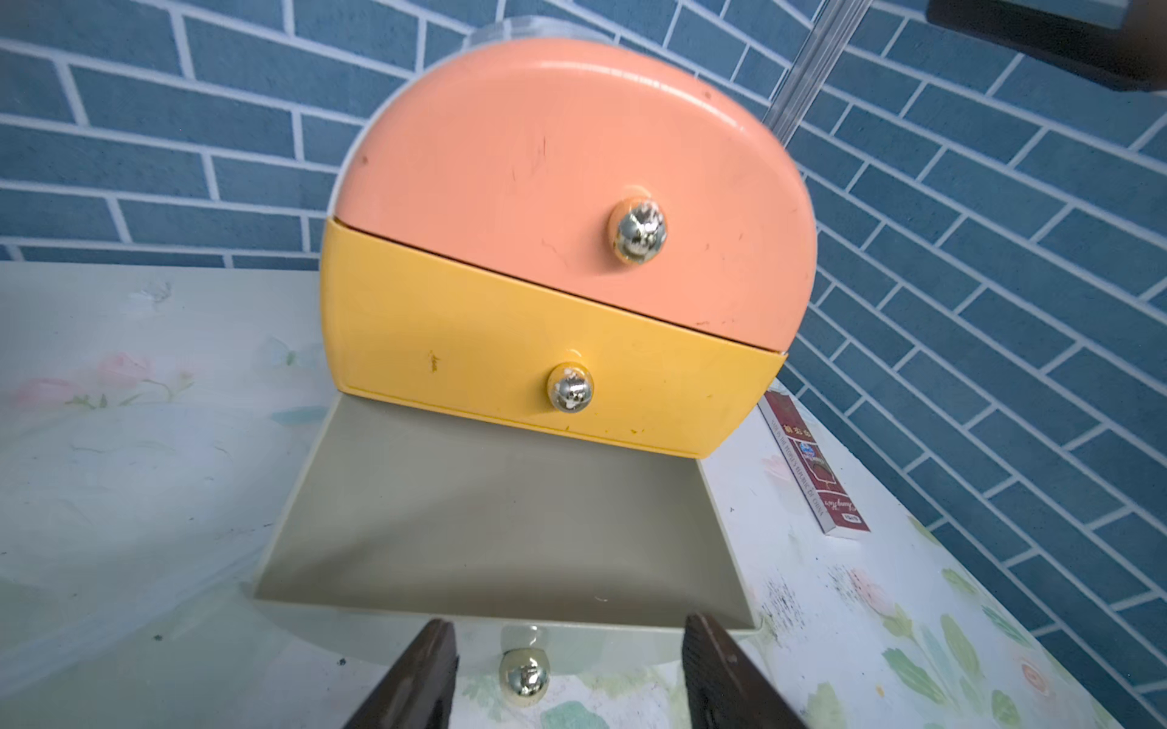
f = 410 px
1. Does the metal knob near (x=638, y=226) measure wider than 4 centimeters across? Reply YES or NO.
NO
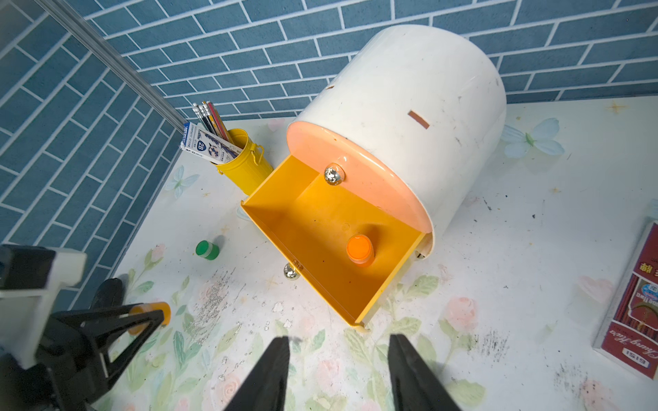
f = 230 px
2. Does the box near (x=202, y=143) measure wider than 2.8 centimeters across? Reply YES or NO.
YES
